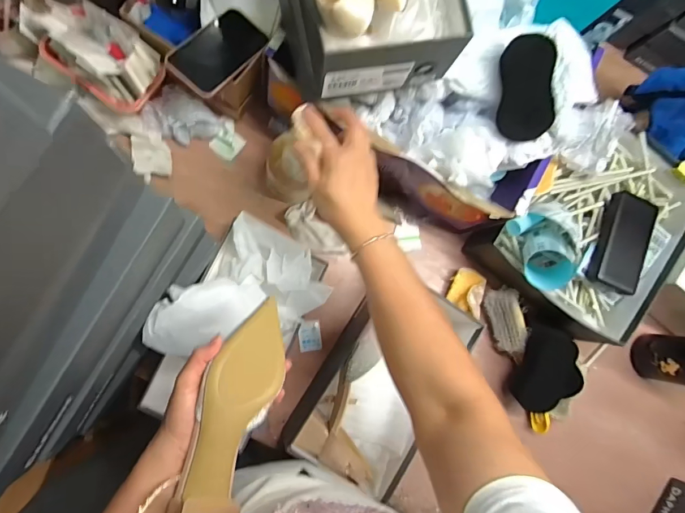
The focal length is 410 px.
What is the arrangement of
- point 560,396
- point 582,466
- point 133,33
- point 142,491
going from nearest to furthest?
point 142,491, point 133,33, point 560,396, point 582,466

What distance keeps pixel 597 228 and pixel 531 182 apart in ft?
0.68

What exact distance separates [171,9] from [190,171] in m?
0.23

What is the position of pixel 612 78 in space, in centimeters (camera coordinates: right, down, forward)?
(49.6, -33.1, 80.2)

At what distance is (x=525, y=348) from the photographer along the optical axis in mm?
664

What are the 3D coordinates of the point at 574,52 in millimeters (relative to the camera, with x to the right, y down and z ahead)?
(293, -260, 546)

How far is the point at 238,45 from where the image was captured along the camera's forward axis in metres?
0.61

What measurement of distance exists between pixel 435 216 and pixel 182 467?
0.53 metres

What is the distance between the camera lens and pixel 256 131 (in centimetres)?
65.7

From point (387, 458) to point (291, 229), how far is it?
0.37 m

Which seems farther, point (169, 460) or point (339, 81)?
point (339, 81)

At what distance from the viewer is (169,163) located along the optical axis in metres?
0.62

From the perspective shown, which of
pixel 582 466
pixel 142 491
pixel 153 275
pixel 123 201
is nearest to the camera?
pixel 123 201

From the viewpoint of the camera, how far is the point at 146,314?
18.03 inches

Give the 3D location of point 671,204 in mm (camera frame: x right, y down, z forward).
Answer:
(542, -86, 725)

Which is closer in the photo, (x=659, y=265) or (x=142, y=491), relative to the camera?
(x=142, y=491)

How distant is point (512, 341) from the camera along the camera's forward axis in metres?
0.66

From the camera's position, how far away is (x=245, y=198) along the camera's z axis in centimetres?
65.0

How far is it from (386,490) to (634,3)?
0.70 m

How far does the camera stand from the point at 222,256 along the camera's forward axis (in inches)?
24.20

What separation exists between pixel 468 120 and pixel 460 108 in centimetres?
2.5

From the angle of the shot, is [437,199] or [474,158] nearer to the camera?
[474,158]

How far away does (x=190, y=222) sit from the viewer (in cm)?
44.7
